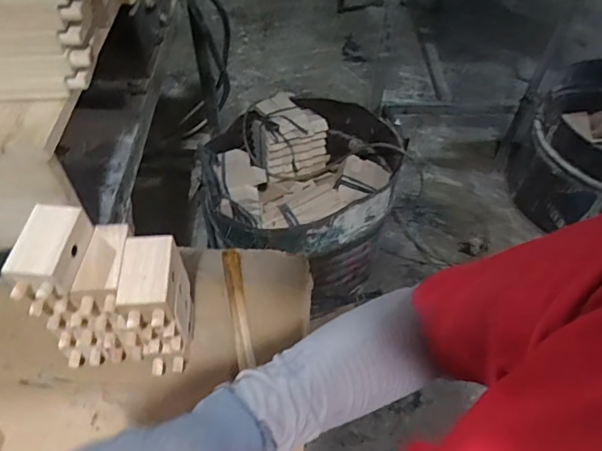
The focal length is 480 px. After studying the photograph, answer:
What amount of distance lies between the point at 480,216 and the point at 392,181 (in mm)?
663

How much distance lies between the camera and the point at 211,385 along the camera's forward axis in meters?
0.594

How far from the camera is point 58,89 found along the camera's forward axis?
0.535m

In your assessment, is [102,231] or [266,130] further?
[266,130]

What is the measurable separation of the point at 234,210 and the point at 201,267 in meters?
0.651

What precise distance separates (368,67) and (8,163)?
205.4 cm

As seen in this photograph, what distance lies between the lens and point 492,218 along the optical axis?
5.981ft

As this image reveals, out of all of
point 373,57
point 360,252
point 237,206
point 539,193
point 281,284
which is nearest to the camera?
point 281,284

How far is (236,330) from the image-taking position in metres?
0.622

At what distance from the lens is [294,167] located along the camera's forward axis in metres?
1.517

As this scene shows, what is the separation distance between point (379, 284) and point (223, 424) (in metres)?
1.399

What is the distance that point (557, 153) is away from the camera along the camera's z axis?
4.869 feet

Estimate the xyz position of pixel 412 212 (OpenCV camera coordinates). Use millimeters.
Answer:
(412, -47, 1790)

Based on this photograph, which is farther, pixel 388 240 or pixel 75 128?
pixel 388 240

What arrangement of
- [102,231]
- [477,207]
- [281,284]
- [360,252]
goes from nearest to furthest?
1. [102,231]
2. [281,284]
3. [360,252]
4. [477,207]

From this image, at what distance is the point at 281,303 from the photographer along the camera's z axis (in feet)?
2.185

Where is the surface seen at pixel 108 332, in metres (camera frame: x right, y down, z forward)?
(-0.223, 0.123, 0.553)

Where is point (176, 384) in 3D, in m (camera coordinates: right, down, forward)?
(-0.153, 0.195, 0.586)

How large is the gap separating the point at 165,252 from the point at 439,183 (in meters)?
1.580

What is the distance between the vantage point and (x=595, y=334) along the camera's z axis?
22.4cm

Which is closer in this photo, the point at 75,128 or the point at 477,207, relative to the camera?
the point at 75,128

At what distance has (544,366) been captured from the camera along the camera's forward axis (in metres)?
0.245

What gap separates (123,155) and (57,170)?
0.229 meters
